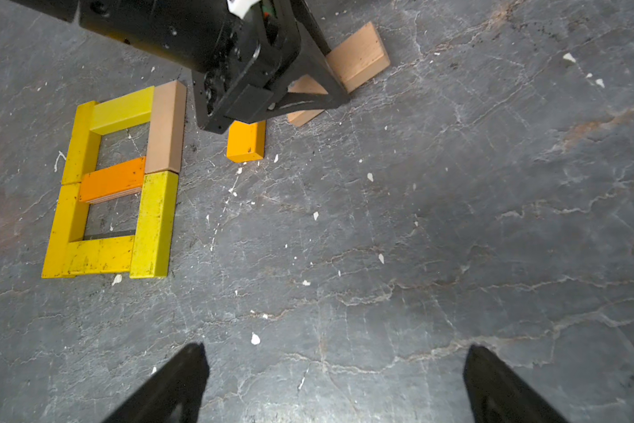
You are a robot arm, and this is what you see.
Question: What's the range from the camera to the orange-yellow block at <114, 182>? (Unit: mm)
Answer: I'd say 297 mm.

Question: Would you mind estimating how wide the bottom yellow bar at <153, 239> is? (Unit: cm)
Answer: Looks like 3.1 cm.

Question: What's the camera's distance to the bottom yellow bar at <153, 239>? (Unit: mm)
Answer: 263 mm from the camera.

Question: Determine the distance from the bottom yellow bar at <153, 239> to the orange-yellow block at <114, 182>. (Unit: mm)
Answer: Best guess: 84 mm.

